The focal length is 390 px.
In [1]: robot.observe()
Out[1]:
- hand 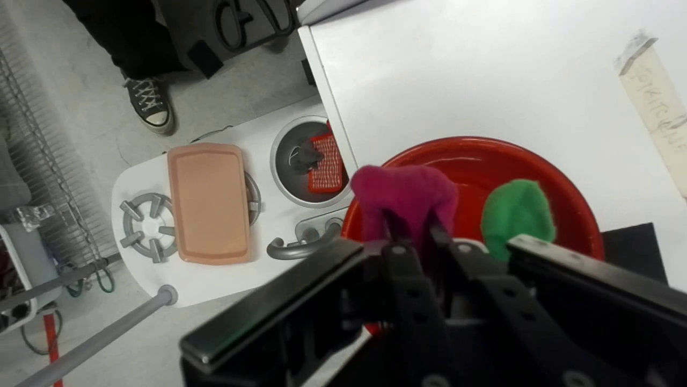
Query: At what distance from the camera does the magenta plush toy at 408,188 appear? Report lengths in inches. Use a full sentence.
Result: The photo places the magenta plush toy at 408,188 at a depth of 6.8 in.
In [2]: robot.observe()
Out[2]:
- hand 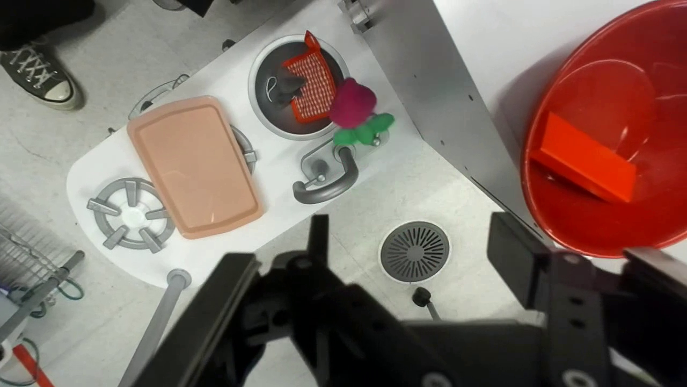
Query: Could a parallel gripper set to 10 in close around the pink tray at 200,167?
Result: Yes
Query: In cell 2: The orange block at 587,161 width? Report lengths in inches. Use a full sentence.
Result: To grasp the orange block at 587,161, the gripper must open about 1.3 in.
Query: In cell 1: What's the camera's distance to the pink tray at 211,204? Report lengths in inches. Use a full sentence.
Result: The pink tray at 211,204 sits 28.9 in from the camera.
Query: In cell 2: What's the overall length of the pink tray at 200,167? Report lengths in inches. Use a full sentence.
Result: Physically, the pink tray at 200,167 is about 8.9 in in length.
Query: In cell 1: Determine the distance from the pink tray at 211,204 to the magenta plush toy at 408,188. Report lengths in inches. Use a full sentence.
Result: Taking depth into account, the pink tray at 211,204 and the magenta plush toy at 408,188 are 24.5 in apart.
